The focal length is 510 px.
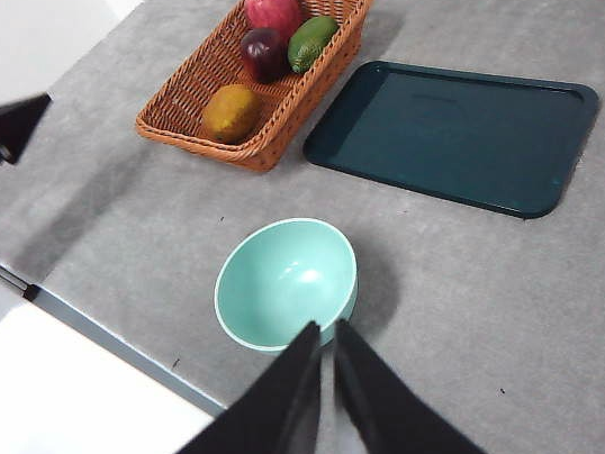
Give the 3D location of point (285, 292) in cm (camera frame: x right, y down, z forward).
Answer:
(-1.5, 5.7, 44.5)

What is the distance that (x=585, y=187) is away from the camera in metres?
0.42

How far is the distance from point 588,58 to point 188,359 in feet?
1.61

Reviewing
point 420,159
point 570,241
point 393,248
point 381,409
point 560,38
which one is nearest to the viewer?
point 381,409

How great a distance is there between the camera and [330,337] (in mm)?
409

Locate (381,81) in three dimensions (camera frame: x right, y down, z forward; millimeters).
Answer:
(92, -170, 585)

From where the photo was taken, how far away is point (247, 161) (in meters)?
0.53

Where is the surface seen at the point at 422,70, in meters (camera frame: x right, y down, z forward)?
(0.136, -0.179, 0.569)

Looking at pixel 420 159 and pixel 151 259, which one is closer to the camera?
pixel 420 159

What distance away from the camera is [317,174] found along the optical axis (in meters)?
0.54

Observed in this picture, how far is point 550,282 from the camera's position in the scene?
388 mm

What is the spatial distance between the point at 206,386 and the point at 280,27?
432 mm

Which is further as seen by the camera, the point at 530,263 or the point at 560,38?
the point at 560,38

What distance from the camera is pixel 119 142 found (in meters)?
0.69

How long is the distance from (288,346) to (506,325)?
0.32 metres

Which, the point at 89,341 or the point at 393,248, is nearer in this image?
the point at 393,248

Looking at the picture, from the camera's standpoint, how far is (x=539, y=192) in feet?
1.42

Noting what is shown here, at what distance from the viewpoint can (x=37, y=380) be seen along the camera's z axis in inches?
19.63

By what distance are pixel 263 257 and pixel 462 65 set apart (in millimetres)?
322

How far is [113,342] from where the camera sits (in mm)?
501

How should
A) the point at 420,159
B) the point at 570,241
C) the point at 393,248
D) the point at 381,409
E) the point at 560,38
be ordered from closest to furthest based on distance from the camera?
the point at 381,409
the point at 570,241
the point at 393,248
the point at 420,159
the point at 560,38

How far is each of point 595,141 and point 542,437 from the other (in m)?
0.27

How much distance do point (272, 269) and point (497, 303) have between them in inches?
7.35
